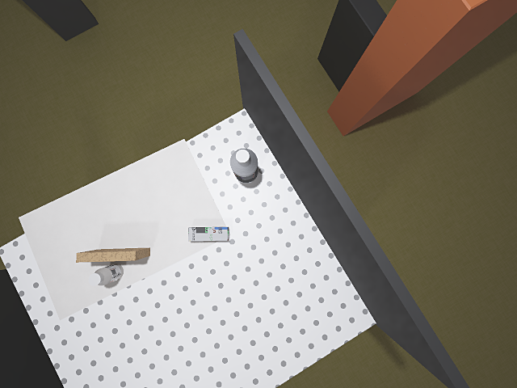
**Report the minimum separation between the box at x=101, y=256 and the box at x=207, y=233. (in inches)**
~4.6 inches.

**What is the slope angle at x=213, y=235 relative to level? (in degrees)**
~0 degrees.

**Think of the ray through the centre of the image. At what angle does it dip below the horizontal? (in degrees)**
~84 degrees.

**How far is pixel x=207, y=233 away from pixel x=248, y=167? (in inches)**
~9.1 inches.

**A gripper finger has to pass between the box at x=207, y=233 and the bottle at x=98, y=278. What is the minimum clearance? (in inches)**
~8.0 inches.

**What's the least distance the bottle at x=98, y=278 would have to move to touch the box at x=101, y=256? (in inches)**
~0.8 inches.

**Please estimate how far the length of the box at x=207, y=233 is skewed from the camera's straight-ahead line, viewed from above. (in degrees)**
~88 degrees.

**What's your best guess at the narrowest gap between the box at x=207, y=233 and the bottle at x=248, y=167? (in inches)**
~5.2 inches.

